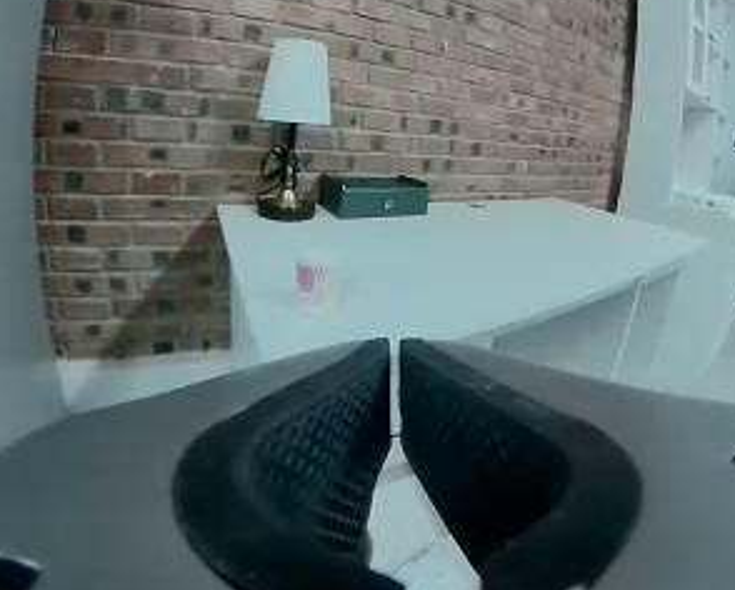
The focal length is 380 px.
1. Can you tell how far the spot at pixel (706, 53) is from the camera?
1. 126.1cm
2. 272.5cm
1. 126.1cm
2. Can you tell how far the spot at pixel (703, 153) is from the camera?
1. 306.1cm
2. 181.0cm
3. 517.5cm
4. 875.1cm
2. 181.0cm
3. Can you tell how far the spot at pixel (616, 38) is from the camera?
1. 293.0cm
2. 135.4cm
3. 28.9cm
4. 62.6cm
2. 135.4cm
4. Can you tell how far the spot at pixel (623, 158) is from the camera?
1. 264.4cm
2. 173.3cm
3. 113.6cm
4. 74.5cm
2. 173.3cm
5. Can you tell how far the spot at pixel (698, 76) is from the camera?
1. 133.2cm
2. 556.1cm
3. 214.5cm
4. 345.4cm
1. 133.2cm
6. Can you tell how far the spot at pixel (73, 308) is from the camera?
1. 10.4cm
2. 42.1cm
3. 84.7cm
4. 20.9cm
3. 84.7cm
